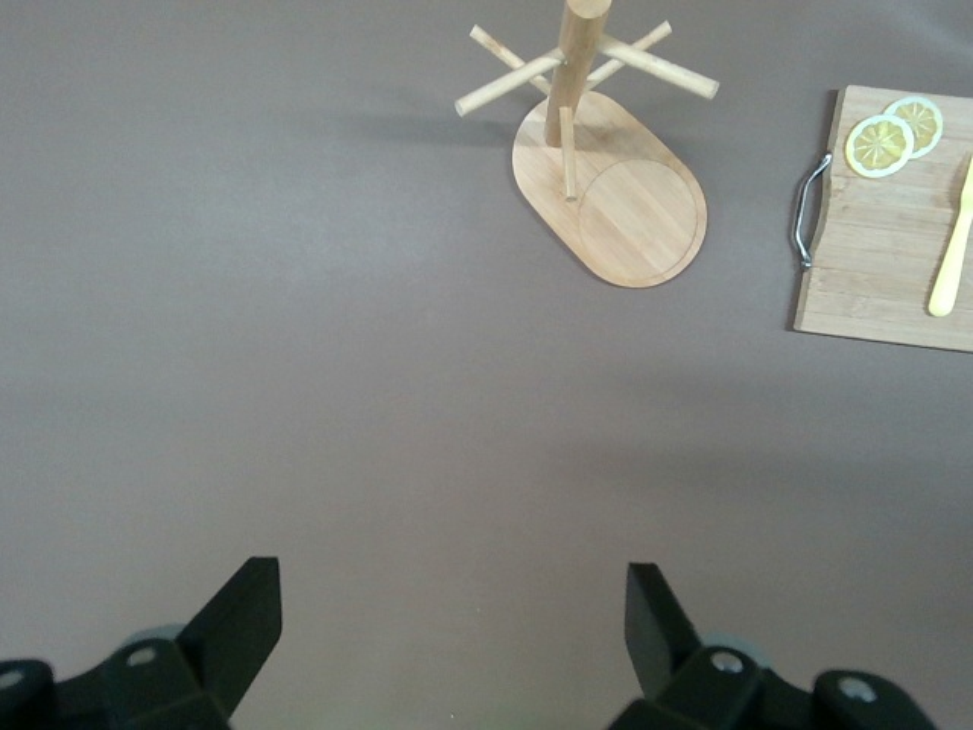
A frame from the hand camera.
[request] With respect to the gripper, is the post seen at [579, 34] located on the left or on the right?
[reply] right
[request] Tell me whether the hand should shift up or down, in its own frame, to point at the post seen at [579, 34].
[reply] up
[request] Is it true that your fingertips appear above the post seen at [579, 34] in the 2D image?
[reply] no
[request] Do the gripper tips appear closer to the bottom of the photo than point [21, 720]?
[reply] no
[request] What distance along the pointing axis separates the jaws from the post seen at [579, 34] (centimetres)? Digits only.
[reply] 19.2
